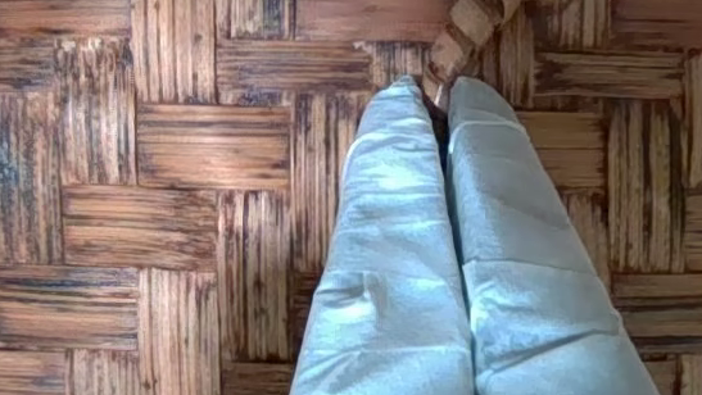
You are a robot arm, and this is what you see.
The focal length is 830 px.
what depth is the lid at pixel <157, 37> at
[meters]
Approximately 0.141 m.

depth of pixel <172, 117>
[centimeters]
It's 14.3 cm away.

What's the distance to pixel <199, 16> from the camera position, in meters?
About 0.142 m.

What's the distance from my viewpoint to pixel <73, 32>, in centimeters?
The depth is 14.1 cm.

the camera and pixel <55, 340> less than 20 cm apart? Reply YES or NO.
YES.

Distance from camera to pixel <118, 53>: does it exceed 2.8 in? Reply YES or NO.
YES.

